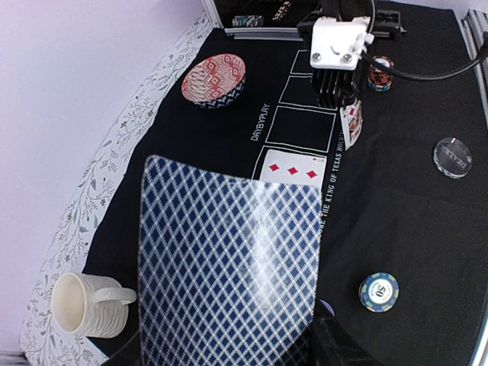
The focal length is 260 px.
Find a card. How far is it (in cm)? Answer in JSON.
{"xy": [284, 167], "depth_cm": 35.1}
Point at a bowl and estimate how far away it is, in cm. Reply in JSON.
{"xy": [212, 84], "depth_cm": 46.5}
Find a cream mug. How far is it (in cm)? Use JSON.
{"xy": [88, 304], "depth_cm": 27.3}
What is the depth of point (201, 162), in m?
0.408
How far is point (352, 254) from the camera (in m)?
0.280
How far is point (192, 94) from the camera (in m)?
0.443
